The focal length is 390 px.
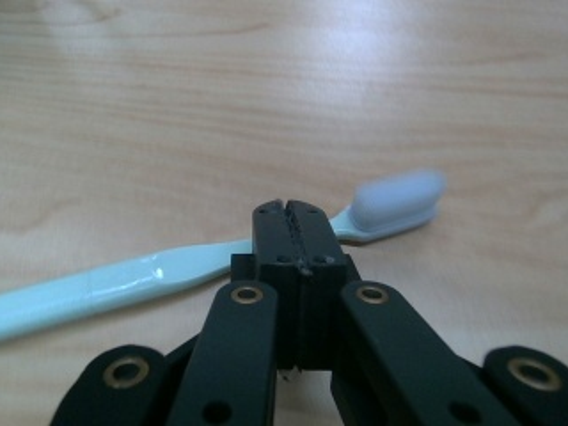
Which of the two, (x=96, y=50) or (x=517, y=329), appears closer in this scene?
(x=517, y=329)

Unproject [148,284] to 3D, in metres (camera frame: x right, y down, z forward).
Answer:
(-0.037, 0.020, 0.102)

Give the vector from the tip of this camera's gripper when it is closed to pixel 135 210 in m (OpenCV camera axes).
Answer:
(-0.047, -0.007, 0.006)

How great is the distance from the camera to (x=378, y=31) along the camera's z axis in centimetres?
16.8

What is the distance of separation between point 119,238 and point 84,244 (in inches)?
0.42

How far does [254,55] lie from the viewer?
156mm

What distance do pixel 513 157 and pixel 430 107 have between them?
1.30 inches

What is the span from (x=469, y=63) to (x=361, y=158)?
2.73 inches

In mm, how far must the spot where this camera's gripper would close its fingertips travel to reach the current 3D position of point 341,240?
17

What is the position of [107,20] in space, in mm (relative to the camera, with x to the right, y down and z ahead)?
(-78, -85, 163)

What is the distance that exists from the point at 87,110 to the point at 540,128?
165 millimetres

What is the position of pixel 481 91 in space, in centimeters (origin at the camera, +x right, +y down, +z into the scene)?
(7.5, -4.7, 15.3)

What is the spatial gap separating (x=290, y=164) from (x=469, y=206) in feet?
0.193

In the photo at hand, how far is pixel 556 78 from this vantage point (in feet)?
0.519

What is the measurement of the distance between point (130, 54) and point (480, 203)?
14.2 centimetres

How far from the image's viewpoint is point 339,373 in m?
0.075

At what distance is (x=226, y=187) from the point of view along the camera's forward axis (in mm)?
125

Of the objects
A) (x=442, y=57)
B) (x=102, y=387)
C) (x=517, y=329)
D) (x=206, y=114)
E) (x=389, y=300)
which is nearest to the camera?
(x=102, y=387)

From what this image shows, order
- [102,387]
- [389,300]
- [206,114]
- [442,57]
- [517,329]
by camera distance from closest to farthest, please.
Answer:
[102,387]
[389,300]
[517,329]
[206,114]
[442,57]

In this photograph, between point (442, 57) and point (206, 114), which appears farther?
point (442, 57)

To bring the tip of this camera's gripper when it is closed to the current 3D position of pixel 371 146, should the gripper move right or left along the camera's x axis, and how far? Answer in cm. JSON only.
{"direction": "right", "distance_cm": 3.0}

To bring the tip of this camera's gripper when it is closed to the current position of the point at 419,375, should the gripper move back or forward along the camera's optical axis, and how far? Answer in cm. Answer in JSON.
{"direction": "back", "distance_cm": 5.9}

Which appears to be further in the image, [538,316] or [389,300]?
[538,316]

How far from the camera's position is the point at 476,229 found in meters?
0.123

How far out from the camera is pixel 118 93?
0.142 metres

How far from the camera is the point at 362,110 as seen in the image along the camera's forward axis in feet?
0.474

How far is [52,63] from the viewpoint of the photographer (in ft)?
0.486
